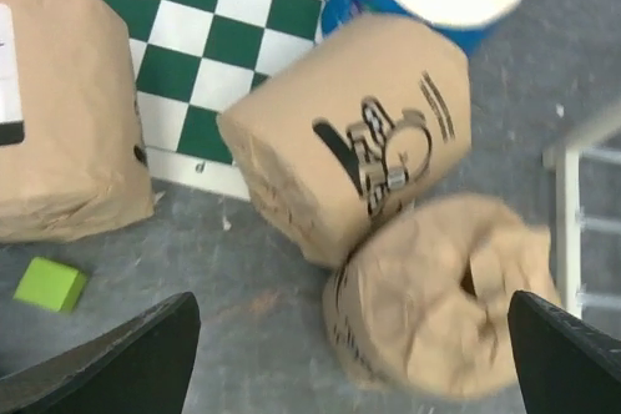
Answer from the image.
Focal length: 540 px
The small green block at column 50, row 284 is the destination. Which way should the black drawing be pushed: left or right?
left

As pictured, is the crumpled-top tan roll at column 439, row 294 to the left or the right of the gripper fingers?
right

Tell me: left or right, which way does the labelled tan roll at column 11, row 126 have to move in this photo to be in line with the gripper?
right

Does the crumpled-top tan roll at column 439, row 294 need to move down or up in the image so that it reaches the labelled tan roll at column 11, row 126?
up

Down or up: in the picture, where is the crumpled-top tan roll at column 439, row 294 compared with the black drawing?
down

can you tell me if the labelled tan roll at column 11, row 126 is down or up from the small green block at column 50, row 284 in the picture?
up

